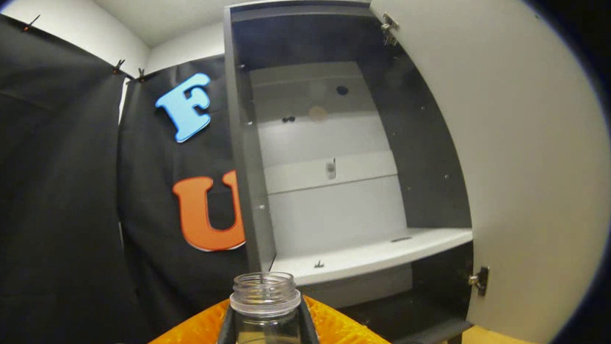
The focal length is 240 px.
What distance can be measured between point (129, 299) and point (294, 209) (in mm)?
784

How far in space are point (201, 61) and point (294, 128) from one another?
30.14 inches

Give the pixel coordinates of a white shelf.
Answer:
[372,254]

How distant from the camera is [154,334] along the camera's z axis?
23.71 inches

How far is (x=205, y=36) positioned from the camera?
1.59 meters

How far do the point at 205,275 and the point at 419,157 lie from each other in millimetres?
776

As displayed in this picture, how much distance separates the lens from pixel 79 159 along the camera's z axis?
574 mm

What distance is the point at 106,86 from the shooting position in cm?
74.1

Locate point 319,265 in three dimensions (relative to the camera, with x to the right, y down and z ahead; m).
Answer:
(0.024, 0.158, 0.326)

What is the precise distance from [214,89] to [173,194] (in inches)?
21.12

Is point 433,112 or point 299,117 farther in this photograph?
point 299,117

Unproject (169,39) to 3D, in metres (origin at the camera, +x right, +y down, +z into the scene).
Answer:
(-1.234, -1.523, 1.655)

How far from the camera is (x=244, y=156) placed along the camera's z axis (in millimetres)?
331

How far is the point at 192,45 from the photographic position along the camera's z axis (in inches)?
61.92

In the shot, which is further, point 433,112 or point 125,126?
point 125,126

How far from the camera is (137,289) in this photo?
64.2 centimetres

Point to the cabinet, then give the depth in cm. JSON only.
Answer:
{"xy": [347, 148], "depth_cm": 61.8}

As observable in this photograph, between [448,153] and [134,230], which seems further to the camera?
[134,230]

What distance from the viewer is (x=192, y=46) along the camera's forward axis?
5.143 ft
